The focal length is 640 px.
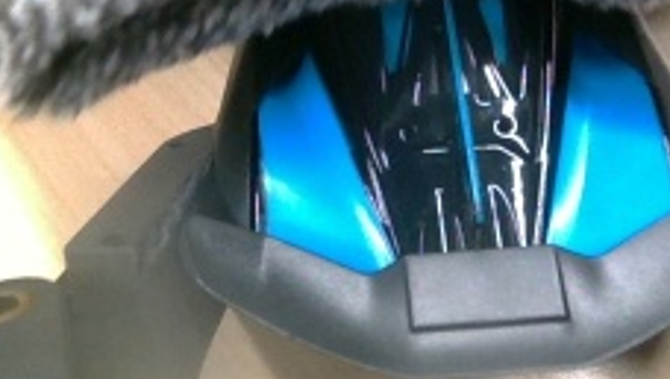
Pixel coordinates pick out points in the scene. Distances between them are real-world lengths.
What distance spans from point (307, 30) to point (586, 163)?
0.122 feet

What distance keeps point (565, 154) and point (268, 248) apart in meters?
0.034

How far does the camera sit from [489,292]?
0.198 feet

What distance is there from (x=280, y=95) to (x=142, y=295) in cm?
2.7

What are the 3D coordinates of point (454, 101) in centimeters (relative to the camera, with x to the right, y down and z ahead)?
(1.4, -1.0, 7.2)

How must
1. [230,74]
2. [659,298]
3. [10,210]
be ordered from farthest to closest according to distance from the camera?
[10,210] > [230,74] > [659,298]

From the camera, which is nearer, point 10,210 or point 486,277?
point 486,277

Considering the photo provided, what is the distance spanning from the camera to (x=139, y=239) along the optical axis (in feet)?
0.215

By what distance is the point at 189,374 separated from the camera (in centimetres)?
7.7

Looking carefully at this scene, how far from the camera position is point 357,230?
0.069 m

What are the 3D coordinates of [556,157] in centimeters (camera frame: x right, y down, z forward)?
(2.5, -0.4, 6.9)

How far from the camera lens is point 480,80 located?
0.072m

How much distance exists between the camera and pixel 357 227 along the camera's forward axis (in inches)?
2.71

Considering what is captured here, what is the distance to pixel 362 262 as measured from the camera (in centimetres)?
6.8

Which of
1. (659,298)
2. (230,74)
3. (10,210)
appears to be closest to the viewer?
(659,298)

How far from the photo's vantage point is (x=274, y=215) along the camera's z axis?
70 millimetres

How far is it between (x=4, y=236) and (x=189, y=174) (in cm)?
5.6

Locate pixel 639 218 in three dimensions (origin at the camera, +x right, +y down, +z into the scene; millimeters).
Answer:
(32, 3, 65)

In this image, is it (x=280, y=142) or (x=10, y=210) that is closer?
(x=280, y=142)

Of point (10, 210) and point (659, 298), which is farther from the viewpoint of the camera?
point (10, 210)

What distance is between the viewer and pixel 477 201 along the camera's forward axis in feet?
0.223

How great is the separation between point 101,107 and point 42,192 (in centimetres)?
1.9
